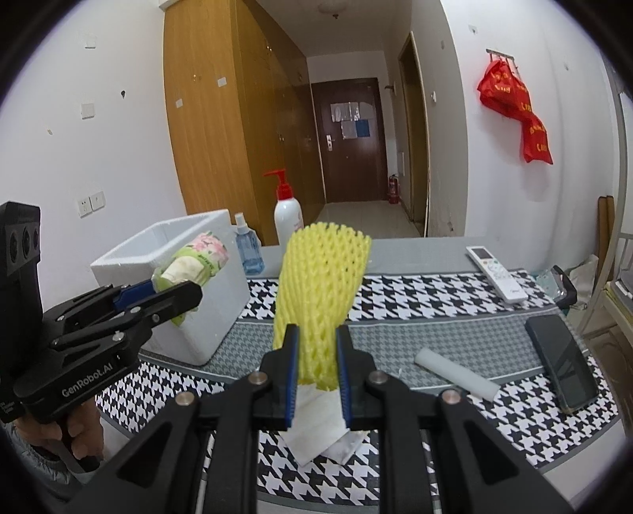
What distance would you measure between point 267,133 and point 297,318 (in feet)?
6.088

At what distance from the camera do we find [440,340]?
10.70 inches

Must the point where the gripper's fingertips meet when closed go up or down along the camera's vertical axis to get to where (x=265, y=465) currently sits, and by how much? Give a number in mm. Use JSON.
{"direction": "down", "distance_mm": 144}

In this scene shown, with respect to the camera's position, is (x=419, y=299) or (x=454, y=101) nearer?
(x=419, y=299)

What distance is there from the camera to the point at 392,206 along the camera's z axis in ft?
11.153

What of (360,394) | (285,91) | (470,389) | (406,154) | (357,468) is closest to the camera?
(360,394)

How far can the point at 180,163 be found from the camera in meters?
1.393

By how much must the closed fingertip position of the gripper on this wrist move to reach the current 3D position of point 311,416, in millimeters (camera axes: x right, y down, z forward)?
(-7, 109, 78)

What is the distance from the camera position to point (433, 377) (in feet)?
0.746

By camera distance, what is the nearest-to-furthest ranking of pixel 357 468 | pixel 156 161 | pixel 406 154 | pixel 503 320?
pixel 357 468 < pixel 503 320 < pixel 156 161 < pixel 406 154

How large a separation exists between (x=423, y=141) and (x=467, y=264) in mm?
2420

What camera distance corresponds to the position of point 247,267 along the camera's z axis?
1.607ft

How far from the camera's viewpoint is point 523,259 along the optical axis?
1.181 meters

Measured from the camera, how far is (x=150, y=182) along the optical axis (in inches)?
47.31

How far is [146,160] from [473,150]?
6.246 ft

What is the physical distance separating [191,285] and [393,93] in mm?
3639

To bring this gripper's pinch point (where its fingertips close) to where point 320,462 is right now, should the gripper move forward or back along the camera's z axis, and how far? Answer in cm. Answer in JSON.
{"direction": "forward", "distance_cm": 3.6}

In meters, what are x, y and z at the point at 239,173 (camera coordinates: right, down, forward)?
(-0.483, -0.597, 1.385)

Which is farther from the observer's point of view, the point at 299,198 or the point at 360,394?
the point at 299,198

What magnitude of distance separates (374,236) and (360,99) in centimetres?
229.1

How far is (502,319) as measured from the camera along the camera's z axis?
27.2cm

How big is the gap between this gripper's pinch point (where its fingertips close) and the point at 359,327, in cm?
20.5

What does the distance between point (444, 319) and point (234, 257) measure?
0.326 m

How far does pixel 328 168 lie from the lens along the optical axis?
3.635 metres

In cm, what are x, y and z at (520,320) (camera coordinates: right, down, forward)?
(30.2, 7.6, 26.0)

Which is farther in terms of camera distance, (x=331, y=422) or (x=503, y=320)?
(x=503, y=320)

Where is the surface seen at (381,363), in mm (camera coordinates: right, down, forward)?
(74, 110, 260)
